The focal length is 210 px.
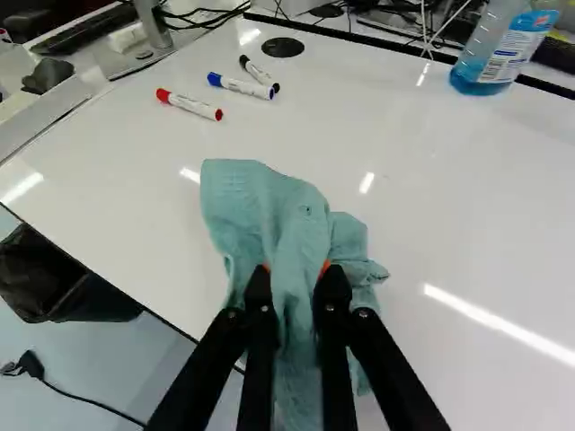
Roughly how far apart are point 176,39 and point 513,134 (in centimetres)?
75.7

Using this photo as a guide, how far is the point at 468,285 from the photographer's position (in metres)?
0.200

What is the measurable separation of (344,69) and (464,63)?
19.4 cm

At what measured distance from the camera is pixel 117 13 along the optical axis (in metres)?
0.623

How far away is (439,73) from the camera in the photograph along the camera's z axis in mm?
394

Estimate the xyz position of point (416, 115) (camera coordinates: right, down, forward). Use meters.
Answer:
(0.187, -0.168, 0.330)

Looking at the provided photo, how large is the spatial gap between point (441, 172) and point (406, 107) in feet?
0.459

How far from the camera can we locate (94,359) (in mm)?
798

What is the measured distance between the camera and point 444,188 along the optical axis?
25.9 centimetres

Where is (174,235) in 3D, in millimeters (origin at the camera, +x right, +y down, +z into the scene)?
(-127, 13, 225)

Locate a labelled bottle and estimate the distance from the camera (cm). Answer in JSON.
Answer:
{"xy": [502, 51], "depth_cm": 30.0}

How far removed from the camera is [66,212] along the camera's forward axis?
0.240m

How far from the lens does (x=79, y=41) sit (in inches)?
22.26

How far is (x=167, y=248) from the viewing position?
21.8 cm

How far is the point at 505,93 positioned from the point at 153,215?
1.922 ft

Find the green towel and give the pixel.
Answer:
[292, 215]

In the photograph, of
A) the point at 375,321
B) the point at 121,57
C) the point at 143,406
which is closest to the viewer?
the point at 375,321

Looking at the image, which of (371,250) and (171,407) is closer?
(171,407)

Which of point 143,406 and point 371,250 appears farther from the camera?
point 143,406
